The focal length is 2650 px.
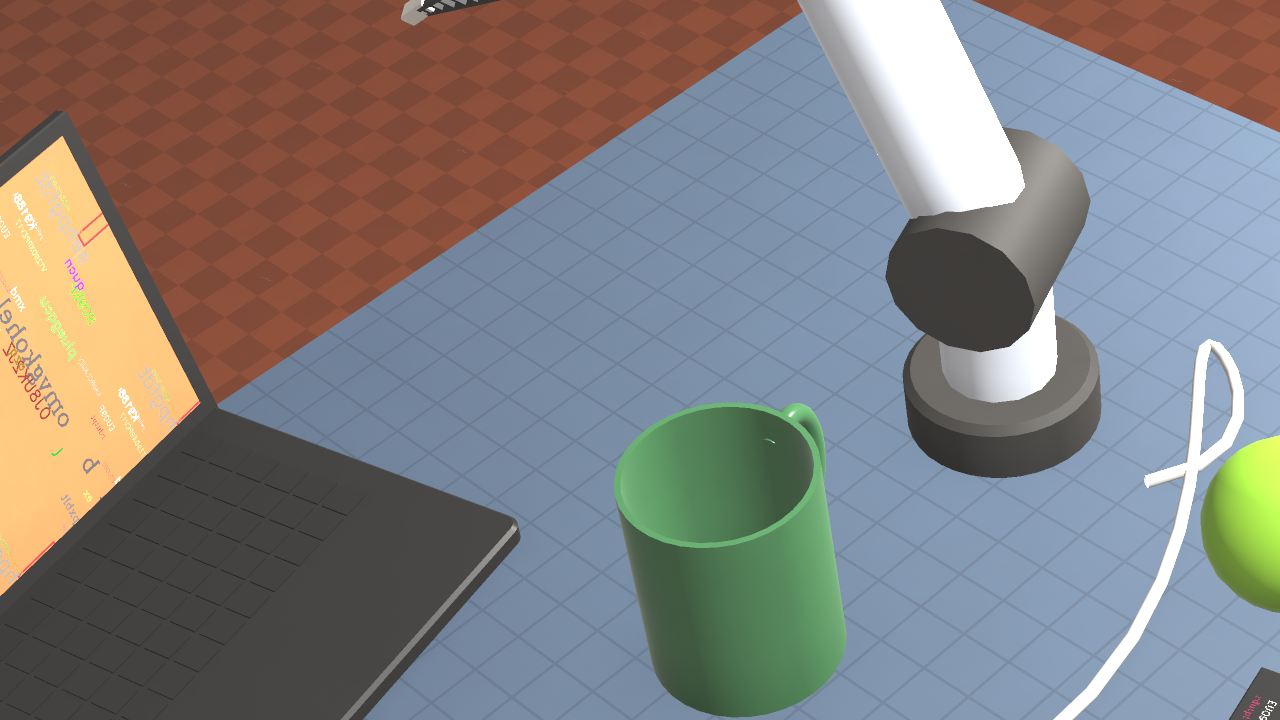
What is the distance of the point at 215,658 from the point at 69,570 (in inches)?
4.25

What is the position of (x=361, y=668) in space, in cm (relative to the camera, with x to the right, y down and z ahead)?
(-12.9, 14.3, 122.9)

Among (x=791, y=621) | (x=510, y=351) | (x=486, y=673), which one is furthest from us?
(x=510, y=351)

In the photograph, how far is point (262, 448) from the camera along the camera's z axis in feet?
4.451

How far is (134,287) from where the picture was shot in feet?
4.379

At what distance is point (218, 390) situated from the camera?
8.757 feet

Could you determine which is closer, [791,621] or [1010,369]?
[791,621]

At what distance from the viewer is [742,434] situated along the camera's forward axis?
119.1cm

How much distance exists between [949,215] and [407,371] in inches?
13.53

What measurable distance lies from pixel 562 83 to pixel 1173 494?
1806 mm

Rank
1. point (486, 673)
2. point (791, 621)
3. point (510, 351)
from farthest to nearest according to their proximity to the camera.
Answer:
1. point (510, 351)
2. point (486, 673)
3. point (791, 621)

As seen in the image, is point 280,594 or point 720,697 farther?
point 280,594

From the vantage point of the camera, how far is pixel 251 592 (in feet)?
4.189

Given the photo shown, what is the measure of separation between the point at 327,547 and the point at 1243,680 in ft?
1.447

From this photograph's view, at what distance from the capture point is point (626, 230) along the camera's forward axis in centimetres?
146.6

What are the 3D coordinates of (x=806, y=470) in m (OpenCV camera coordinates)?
(0.074, 0.049, 1.176)

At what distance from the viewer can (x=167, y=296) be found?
279.9 cm

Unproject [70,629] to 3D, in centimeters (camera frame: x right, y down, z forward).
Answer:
(-27.5, 13.0, 127.7)

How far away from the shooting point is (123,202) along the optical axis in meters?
2.941

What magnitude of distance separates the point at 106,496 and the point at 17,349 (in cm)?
9.8

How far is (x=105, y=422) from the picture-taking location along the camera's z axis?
1.330 meters

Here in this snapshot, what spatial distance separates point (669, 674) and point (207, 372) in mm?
1574
